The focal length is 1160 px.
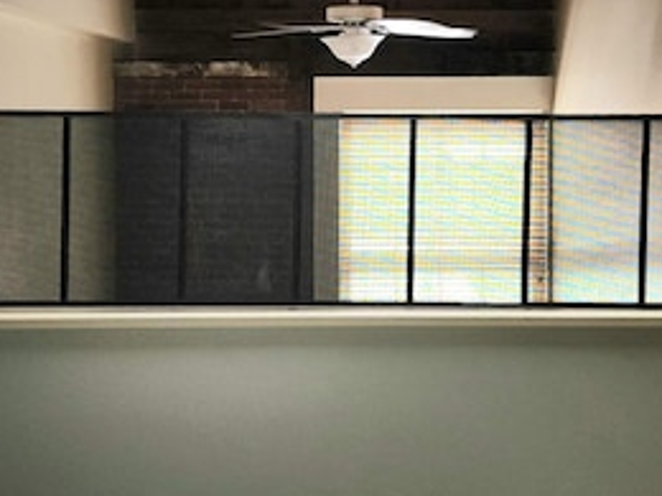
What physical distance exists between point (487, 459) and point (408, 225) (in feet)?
2.59

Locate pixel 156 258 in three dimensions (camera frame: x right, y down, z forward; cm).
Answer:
(-59, 3, 396)

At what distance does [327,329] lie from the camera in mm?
3744

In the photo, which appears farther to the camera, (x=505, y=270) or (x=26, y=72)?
(x=26, y=72)

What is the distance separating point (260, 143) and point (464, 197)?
699 mm

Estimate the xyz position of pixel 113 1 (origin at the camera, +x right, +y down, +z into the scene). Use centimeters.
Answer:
(-143, -163, 756)

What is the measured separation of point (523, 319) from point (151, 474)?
1282mm

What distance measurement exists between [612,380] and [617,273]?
0.38m

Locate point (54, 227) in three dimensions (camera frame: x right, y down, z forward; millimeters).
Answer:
(-999, -77, 4230)

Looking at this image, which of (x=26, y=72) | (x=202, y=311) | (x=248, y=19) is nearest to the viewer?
(x=202, y=311)

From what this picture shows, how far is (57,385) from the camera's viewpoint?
3.74 metres

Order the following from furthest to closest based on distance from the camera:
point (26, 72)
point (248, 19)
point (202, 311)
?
1. point (248, 19)
2. point (26, 72)
3. point (202, 311)

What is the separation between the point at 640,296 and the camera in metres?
3.83

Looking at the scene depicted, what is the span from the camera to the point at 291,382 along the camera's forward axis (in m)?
3.77

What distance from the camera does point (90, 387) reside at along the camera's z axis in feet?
12.3

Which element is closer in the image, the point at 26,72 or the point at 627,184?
the point at 627,184

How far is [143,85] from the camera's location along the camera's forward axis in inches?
325

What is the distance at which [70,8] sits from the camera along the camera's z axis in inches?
252

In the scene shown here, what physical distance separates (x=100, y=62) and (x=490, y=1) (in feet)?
9.05

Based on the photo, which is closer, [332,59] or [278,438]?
[278,438]

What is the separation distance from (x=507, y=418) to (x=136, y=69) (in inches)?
203

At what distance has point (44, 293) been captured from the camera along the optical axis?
4103mm

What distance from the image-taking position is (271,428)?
378cm
